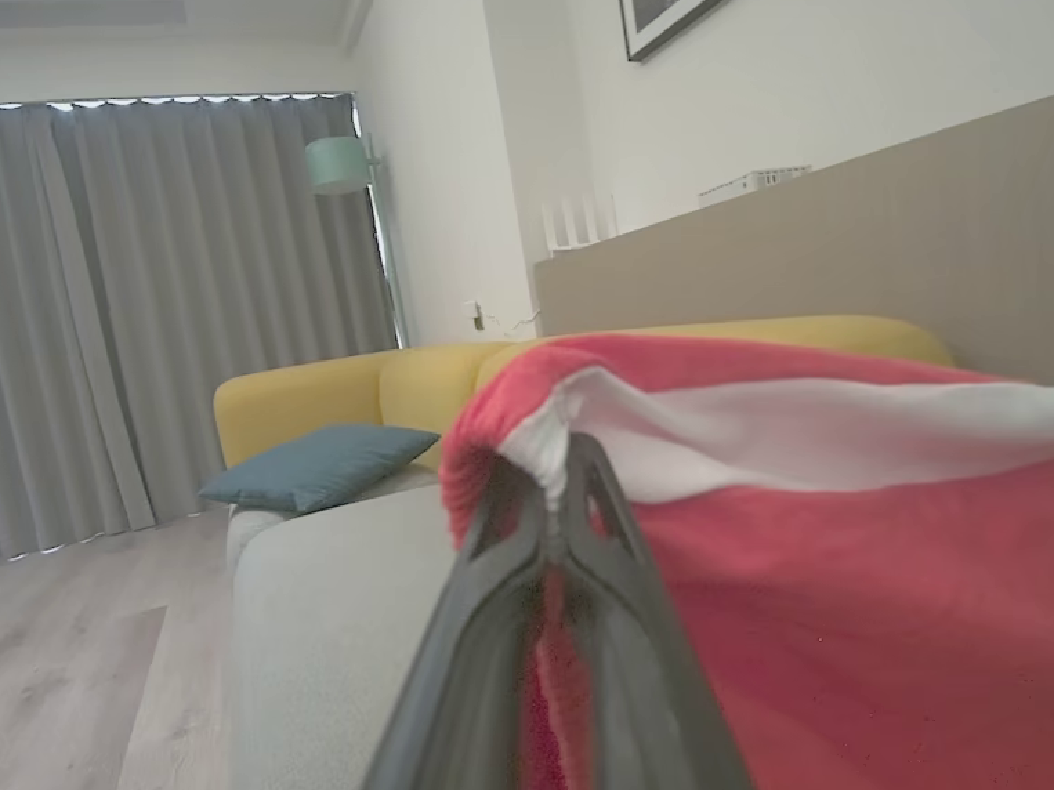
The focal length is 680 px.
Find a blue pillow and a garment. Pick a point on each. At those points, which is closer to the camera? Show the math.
Blue pillow: at (311, 471), depth ≈ 170.8 cm
Garment: at (951, 540), depth ≈ 13.8 cm
Compare the depths: 13.8 < 170.8
Closer: garment
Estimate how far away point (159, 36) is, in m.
3.31
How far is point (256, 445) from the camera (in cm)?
275.7
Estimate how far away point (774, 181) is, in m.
1.19
